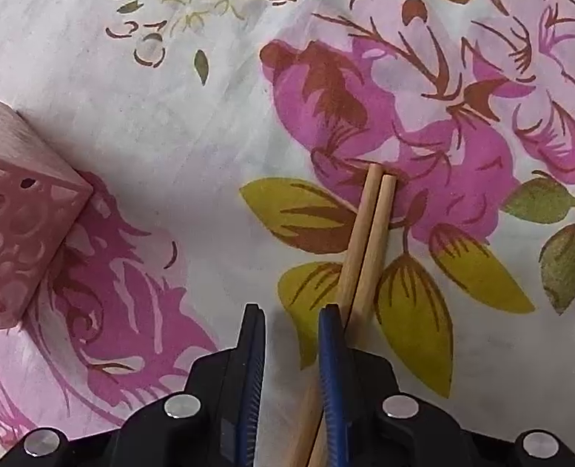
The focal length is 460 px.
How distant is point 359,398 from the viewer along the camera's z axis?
8.4cm

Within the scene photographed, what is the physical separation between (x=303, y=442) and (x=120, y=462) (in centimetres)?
7.9

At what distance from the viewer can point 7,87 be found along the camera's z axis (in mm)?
169

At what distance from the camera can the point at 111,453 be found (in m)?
0.07

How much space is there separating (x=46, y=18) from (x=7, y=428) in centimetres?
18.1

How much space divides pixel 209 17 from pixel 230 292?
0.323ft

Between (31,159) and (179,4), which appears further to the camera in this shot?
(179,4)

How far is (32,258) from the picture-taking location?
0.14 meters

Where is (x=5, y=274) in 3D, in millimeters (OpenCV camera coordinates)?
(-97, 15, 135)

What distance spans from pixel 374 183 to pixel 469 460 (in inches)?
3.48

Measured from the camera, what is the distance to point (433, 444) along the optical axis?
0.226 ft

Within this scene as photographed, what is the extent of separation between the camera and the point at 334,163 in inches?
5.49

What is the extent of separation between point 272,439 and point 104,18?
0.17m

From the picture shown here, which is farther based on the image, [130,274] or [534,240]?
[130,274]

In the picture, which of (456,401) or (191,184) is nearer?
(456,401)

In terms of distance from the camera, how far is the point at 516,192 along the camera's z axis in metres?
0.13

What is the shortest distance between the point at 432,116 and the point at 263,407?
0.349 feet

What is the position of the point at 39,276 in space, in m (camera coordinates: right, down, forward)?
(-0.093, 0.017, 0.154)

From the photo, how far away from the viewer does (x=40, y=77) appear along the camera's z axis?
6.53 inches

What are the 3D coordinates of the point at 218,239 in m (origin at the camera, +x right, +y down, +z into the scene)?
(-0.022, 0.002, 0.145)

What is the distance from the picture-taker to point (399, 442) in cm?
7.4
